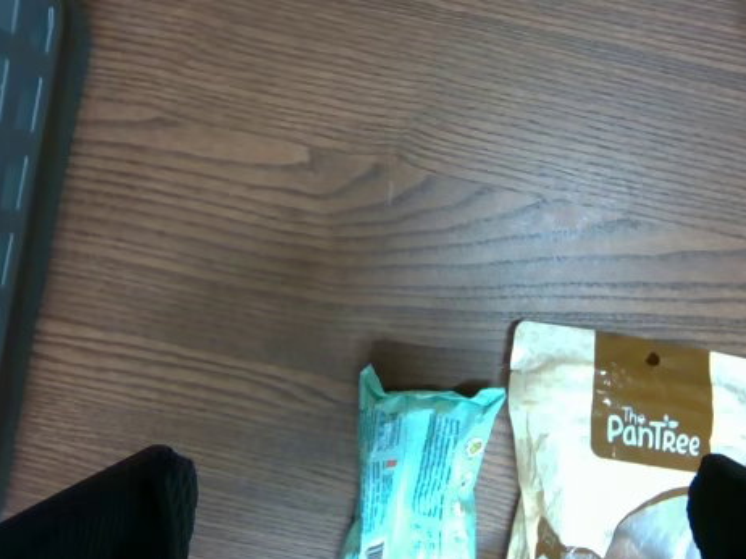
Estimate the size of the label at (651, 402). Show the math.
Physical size ≈ 6.7 cm
Endpoints: (644, 464), (659, 343)
Size in the image = sqrt((659 - 644)^2 + (464 - 343)^2) = 122 px
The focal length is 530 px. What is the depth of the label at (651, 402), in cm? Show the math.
Depth = focal length * physical size / size in the image = 530 * 6.7 / 122 = 29.1 cm
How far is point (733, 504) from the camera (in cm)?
8.3
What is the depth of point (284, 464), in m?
0.30
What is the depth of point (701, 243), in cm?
29.4
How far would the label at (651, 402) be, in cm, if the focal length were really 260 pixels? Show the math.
Depth = focal length * physical size / size in the image = 260 * 6.7 / 122 = 14.3 cm
